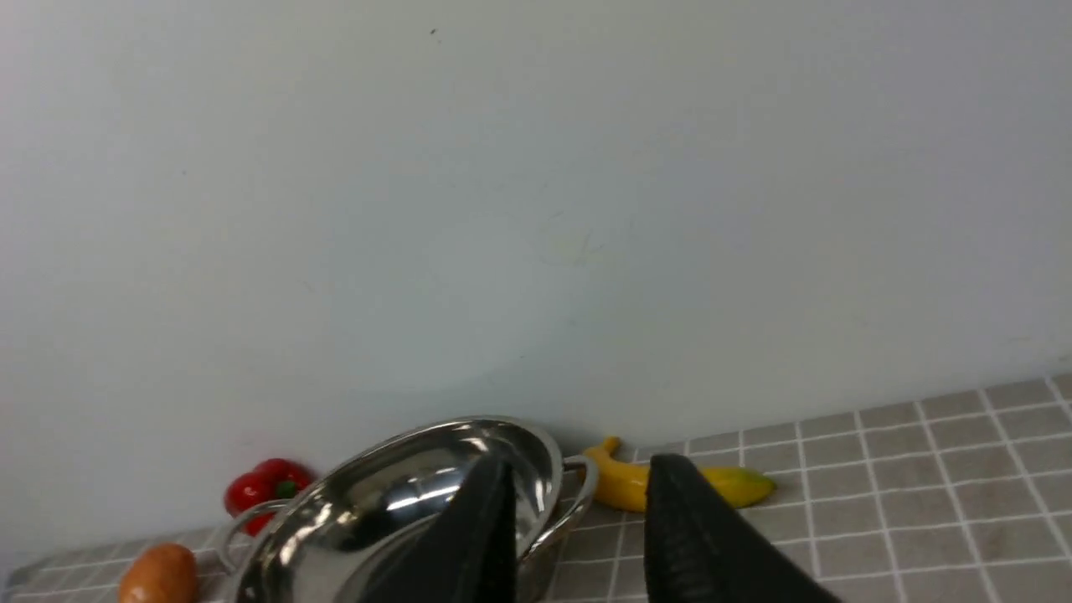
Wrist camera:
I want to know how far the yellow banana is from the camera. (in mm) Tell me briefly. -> The yellow banana sits 621 mm from the camera.
